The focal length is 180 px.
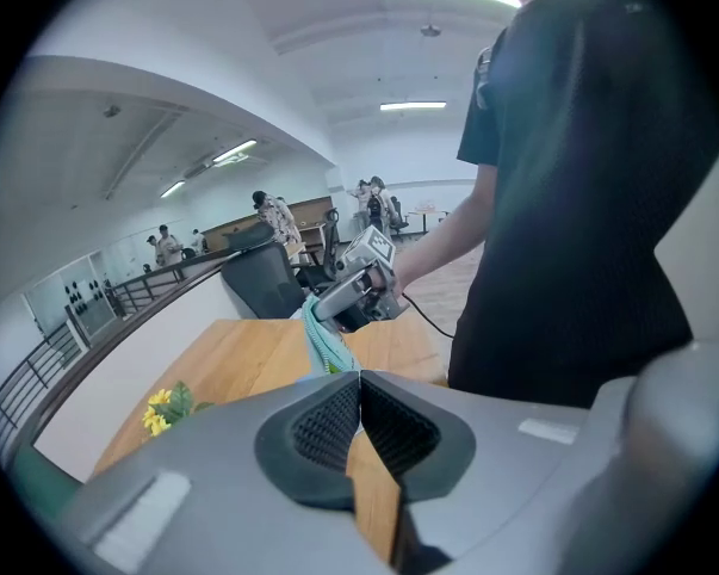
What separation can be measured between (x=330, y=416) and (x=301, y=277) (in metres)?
1.953

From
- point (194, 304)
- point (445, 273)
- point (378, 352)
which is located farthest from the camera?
point (445, 273)

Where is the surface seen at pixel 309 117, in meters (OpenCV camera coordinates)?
(-0.853, -2.852, 2.259)

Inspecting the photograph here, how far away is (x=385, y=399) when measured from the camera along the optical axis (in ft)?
0.275

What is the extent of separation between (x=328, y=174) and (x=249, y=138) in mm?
2013

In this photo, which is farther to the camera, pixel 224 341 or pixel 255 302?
pixel 255 302

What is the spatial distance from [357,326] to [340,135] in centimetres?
494.7

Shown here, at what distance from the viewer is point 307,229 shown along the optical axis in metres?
4.438

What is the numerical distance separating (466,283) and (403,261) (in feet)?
8.314

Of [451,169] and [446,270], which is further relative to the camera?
[451,169]

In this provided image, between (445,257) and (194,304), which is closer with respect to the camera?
(445,257)

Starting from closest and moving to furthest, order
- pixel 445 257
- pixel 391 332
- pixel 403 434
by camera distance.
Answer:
pixel 403 434
pixel 445 257
pixel 391 332

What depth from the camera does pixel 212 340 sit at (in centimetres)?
64.2

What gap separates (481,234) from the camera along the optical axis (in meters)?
0.294

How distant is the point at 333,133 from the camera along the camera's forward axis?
3493 mm

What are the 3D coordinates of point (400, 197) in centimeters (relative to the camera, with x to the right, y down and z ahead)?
(101.2, -225.2, 413.0)

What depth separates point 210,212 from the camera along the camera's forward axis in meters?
4.096

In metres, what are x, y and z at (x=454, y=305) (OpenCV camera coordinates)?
(1.142, 0.227, 2.000)

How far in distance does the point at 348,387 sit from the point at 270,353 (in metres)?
0.579

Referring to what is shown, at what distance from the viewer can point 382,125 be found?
3347 mm

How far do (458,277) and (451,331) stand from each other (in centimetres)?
124.0

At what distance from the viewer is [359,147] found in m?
3.647

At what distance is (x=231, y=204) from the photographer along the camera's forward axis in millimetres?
4120
